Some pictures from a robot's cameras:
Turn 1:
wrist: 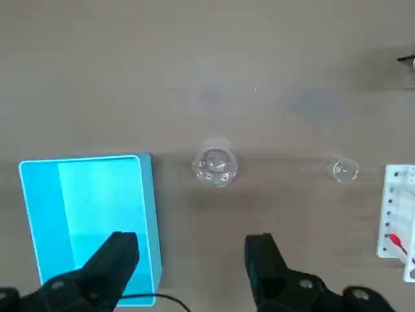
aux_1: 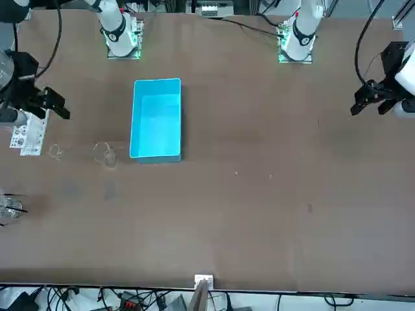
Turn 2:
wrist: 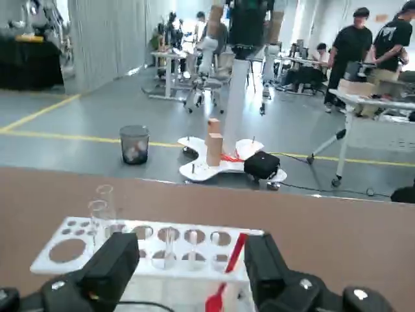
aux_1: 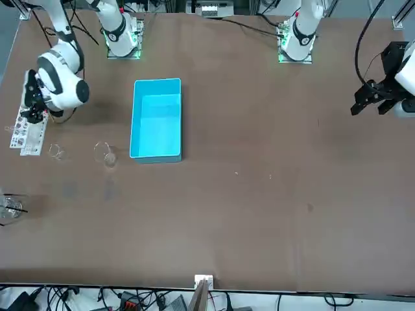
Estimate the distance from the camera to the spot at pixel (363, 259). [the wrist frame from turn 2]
~396 millimetres.

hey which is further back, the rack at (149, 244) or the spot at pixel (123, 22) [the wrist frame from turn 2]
The spot at pixel (123, 22).

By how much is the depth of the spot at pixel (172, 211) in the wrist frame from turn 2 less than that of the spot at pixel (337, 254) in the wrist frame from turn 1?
129 millimetres.

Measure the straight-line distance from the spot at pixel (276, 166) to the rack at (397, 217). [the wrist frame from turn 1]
~295 millimetres.

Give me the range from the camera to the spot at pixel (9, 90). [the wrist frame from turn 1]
~560 millimetres.

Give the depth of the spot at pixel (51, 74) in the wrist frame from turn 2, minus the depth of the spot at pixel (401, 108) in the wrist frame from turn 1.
3770 millimetres.

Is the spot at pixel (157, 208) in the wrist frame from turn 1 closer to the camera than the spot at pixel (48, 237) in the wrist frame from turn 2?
No.

